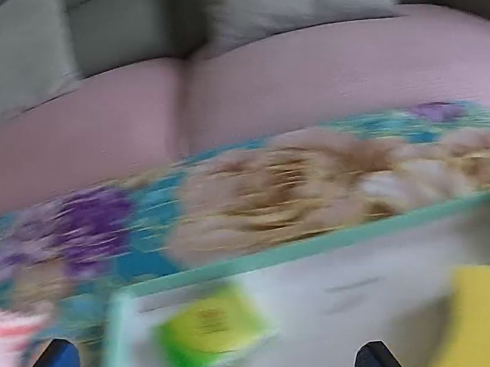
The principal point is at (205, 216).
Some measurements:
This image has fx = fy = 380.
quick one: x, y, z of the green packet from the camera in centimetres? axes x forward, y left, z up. (21.5, 0.0, -5.7)
